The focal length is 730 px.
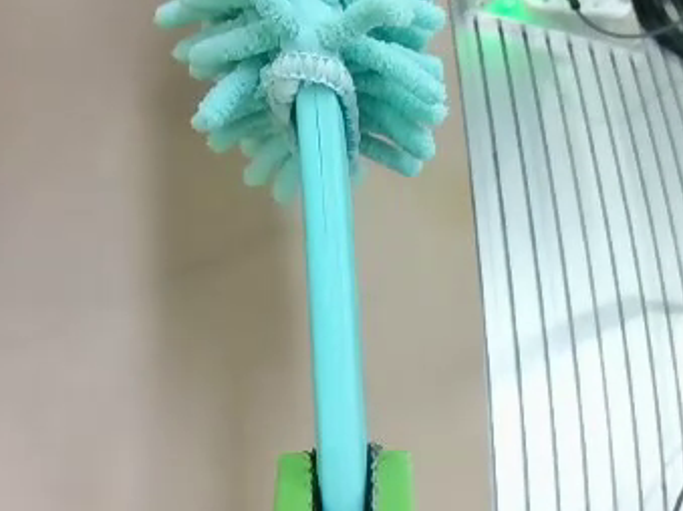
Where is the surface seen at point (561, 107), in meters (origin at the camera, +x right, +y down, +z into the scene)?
(0.234, -0.158, 0.748)

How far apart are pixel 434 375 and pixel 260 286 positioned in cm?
11.4

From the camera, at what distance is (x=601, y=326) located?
65.1cm

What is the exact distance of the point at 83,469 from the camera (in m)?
0.349

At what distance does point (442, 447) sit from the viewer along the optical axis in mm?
409

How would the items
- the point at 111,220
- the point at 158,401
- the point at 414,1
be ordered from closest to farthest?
the point at 414,1
the point at 158,401
the point at 111,220

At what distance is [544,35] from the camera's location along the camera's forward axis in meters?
0.784

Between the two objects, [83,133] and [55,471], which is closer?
[55,471]

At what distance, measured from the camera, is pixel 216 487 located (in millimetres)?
366

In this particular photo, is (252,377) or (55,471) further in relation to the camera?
(252,377)

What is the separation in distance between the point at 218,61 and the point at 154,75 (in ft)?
1.070

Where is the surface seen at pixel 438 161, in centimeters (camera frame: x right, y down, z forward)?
(6.5, -6.3, 48.8)

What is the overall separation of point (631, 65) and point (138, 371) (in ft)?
2.287

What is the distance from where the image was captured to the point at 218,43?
0.148 metres

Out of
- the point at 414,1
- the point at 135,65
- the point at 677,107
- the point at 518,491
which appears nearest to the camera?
the point at 414,1

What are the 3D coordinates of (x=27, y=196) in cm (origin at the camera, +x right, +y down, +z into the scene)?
(-18.2, -3.6, 39.8)

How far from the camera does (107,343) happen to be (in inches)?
14.93

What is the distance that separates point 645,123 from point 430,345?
0.503 meters

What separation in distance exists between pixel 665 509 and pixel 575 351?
17.1cm

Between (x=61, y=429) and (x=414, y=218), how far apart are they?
24.9 cm

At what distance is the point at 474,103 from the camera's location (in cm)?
71.4

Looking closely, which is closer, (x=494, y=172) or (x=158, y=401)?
(x=158, y=401)

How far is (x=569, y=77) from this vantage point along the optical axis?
771 mm
